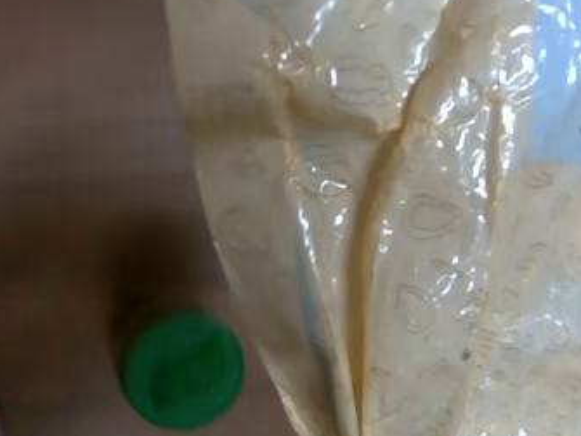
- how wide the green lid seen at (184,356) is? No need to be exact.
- 7cm.
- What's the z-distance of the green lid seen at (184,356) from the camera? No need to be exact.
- 32cm.
